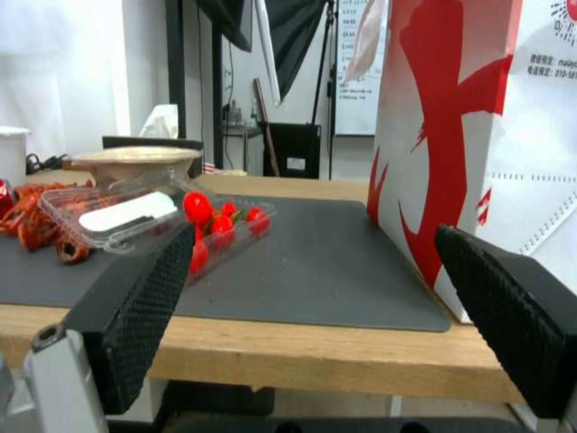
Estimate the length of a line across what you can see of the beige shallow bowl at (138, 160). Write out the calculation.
True size ≈ 20.3 cm
Edge pixels: (88, 167), (201, 153)
Size in the image = sqrt((201 - 88)^2 + (167 - 153)^2) = 114 px
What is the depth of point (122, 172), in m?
0.48
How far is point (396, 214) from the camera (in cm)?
36.8
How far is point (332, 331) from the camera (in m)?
0.23
